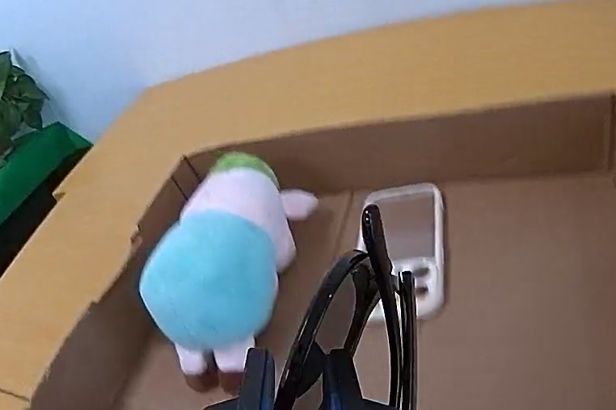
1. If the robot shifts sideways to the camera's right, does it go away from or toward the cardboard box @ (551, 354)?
toward
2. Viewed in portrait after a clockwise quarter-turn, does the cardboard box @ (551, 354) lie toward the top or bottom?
bottom
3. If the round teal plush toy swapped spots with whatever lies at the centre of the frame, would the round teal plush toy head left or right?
right
